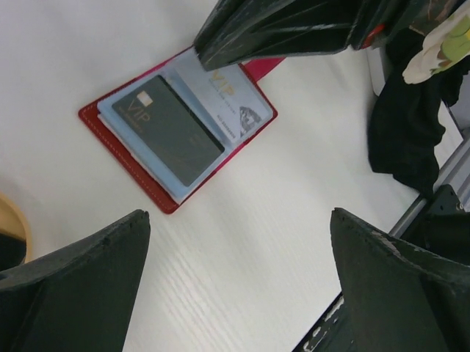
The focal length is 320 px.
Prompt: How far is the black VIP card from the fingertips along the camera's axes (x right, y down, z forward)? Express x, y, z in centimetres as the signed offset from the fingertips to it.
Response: (-7.2, -7.4, 10.9)

